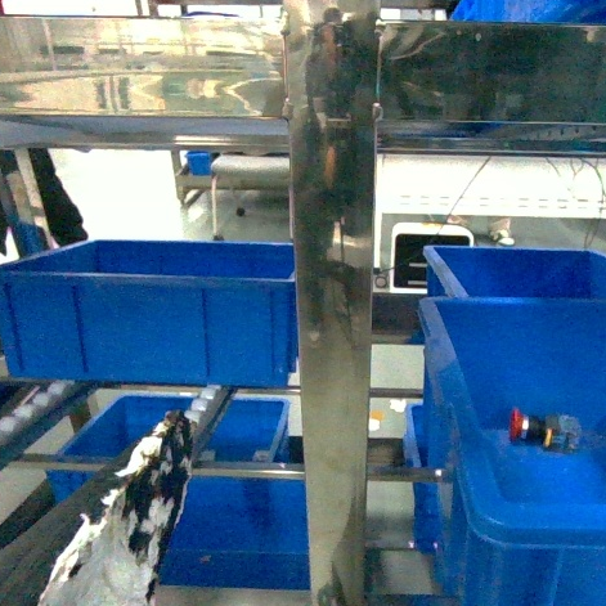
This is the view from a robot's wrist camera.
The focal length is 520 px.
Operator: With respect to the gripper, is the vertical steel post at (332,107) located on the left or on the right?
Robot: left
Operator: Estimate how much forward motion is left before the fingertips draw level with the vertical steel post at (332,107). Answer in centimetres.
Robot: 14.8
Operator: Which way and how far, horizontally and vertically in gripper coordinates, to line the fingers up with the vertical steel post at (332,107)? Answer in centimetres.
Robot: left: 2.0 and up: 3.4
